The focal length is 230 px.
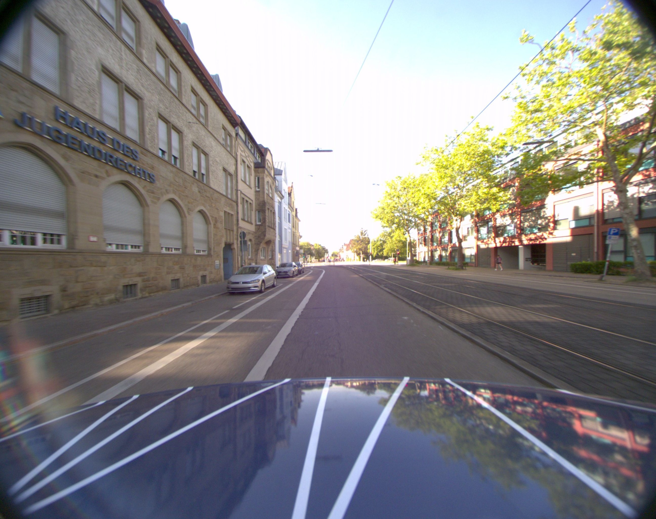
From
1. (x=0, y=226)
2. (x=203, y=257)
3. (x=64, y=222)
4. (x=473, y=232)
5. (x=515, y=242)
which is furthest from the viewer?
(x=473, y=232)

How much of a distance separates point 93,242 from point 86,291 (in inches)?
64.9

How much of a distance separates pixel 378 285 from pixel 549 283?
9745 mm

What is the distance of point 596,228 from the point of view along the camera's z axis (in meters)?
17.8

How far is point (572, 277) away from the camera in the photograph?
15832mm

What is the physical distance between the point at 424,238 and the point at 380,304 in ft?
158

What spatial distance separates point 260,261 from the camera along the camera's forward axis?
25.3 m

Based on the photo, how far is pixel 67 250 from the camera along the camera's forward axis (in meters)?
7.21

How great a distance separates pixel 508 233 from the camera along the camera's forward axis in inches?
1071

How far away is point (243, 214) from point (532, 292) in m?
21.0

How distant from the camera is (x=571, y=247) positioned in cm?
1990

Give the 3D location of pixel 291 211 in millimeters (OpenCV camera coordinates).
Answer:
(-7300, -9697, 44311)

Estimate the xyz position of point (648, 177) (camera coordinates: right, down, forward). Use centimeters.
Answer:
(2067, -544, 1490)

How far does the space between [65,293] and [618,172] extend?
1105 inches

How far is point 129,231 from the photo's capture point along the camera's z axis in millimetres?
9562

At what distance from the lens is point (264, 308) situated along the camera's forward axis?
8511 millimetres

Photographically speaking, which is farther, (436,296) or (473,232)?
(473,232)

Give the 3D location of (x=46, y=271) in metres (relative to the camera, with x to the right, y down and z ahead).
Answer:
(-8.01, 0.26, 6.52)

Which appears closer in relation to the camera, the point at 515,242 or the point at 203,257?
the point at 203,257

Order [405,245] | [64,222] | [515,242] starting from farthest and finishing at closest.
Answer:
[405,245], [515,242], [64,222]

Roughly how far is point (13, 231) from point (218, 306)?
5.62 meters

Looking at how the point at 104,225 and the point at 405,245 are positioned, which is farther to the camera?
the point at 405,245

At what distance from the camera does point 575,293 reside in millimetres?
9338
